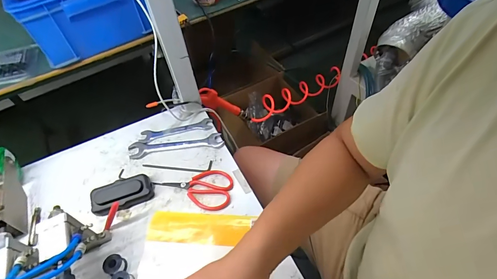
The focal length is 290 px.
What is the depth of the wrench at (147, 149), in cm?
61.0
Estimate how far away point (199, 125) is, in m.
0.628
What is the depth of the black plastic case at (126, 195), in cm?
53.0
